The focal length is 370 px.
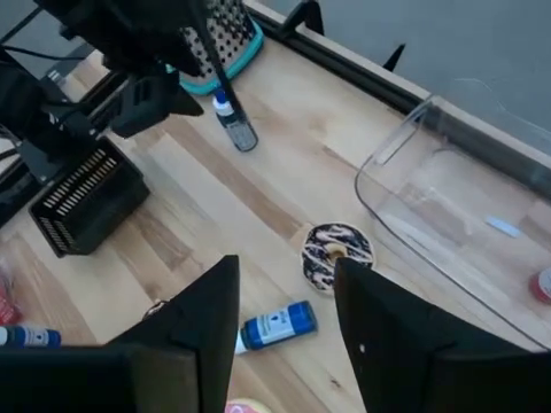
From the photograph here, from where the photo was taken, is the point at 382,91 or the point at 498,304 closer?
the point at 498,304

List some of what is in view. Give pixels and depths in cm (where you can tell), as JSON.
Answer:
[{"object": "blue cap", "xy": [220, 96], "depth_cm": 44.7}, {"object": "clear container", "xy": [459, 218]}]

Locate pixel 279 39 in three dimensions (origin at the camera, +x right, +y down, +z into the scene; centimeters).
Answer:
(0.5, -26.6, 59.4)

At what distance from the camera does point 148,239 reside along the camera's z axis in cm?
51.4

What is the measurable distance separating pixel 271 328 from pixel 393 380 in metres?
0.341

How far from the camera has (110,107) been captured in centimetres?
61.9

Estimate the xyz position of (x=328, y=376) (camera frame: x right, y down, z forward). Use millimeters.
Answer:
(56, 181, 398)

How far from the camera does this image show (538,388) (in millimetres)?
41

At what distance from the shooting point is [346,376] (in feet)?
1.294

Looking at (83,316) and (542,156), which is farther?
(83,316)

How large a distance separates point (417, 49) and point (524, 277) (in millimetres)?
1477

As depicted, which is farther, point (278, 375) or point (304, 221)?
point (304, 221)

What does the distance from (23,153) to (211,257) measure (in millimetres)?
389

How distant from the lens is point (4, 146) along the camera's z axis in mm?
658

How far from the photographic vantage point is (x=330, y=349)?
40.8 centimetres

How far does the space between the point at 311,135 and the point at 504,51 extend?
55.96 inches

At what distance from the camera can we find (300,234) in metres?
0.467

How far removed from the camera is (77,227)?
542mm
